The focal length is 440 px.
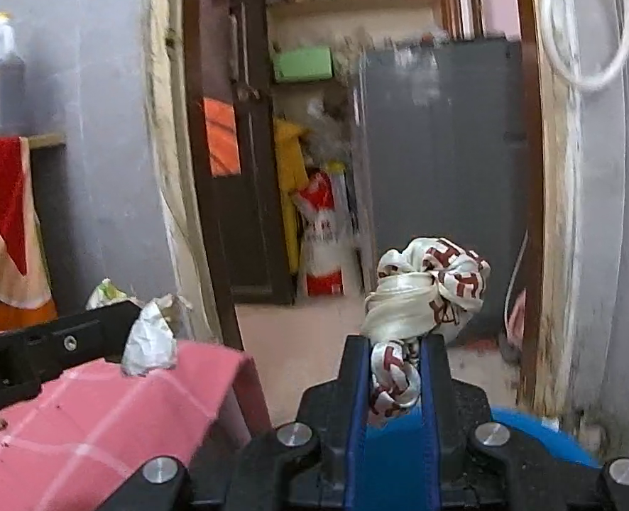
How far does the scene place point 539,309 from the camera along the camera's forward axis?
31.64 inches

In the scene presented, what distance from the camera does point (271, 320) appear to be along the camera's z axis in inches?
62.31

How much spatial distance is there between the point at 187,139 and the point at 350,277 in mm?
1048

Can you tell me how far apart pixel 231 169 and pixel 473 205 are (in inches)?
34.72

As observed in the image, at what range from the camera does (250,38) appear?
141.9cm

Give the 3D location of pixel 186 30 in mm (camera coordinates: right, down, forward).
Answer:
(-262, -423, 734)

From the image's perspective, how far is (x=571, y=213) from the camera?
680 millimetres

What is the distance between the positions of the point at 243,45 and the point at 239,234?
0.694 m

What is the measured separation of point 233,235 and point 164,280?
0.829 metres

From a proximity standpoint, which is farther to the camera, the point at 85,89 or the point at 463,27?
the point at 463,27

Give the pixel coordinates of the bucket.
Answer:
[542, 433]

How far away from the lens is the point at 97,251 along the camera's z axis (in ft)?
2.622

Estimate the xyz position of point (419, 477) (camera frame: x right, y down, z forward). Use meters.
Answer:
(0.093, 0.215, 0.371)

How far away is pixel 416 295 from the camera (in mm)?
127

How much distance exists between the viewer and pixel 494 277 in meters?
1.114

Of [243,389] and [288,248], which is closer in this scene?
[243,389]

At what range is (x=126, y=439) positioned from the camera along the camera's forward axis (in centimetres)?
25.0

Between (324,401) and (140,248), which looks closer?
(324,401)
